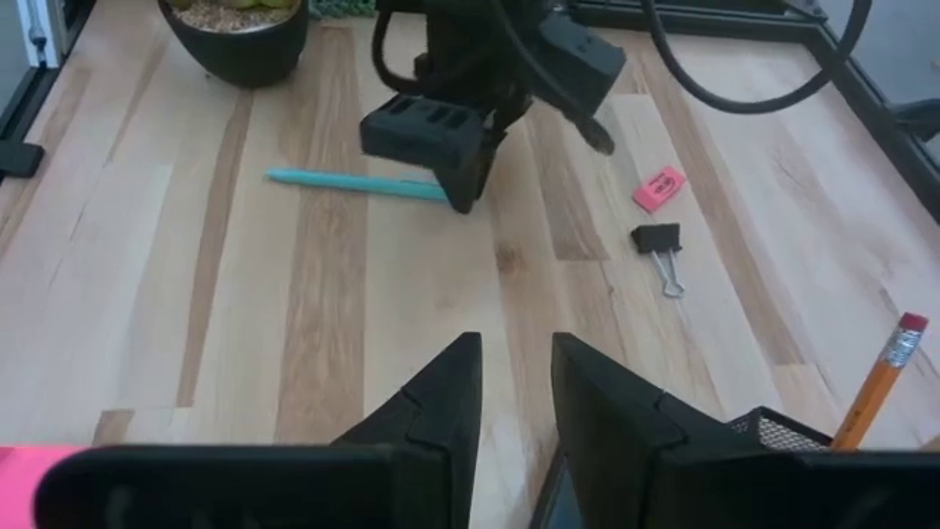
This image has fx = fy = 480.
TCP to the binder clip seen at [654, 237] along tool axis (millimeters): 238
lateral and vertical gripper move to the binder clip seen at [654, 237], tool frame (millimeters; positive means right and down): (122, 45)
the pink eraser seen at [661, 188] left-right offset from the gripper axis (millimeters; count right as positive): 141
